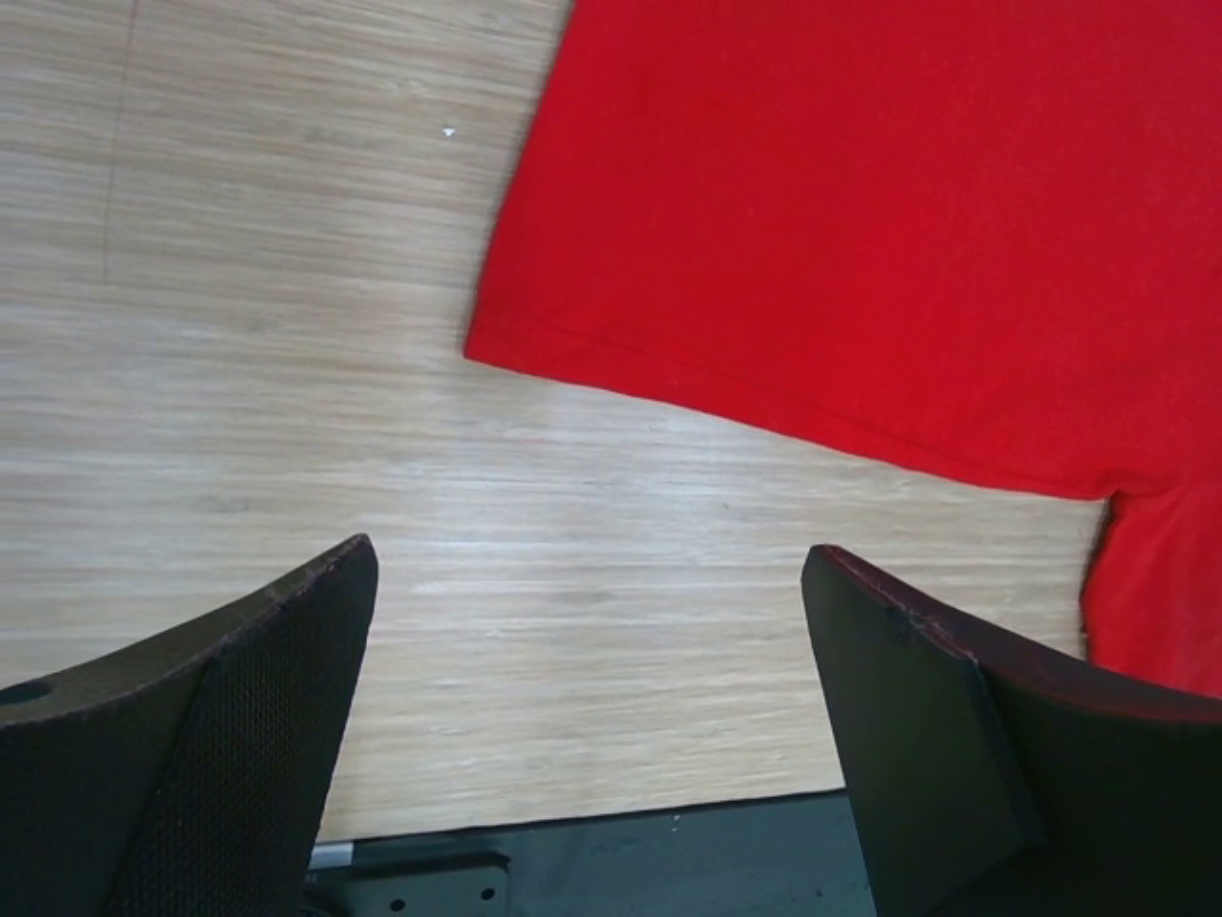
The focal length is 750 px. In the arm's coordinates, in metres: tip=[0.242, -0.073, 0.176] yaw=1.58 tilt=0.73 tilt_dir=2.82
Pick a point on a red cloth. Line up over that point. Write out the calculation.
Red cloth: at (905, 234)
Where the gripper would land: (484, 432)
Error right in the picture ≈ 0.191 m
Error up in the picture ≈ 0.084 m
Picture right, in the arm's axes = (cos(yaw), sin(yaw)) = (cos(1.58), sin(1.58)) = (-0.009, 1.000)
Picture up, in the arm's axes = (-sin(yaw), cos(yaw)) = (-1.000, -0.009)
Move = error right * picture right + error up * picture up = 0.191 * (-0.009, 1.000) + 0.084 * (-1.000, -0.009) = (-0.086, 0.190) m
Target = tip + move = (0.242, -0.073) + (-0.086, 0.190) = (0.156, 0.117) m
Distance to move = sqrt((-0.086)^2 + 0.190^2) = 0.209 m
Lined up before moving (within 0.02 m)? 0.209 >= 0.02, so no
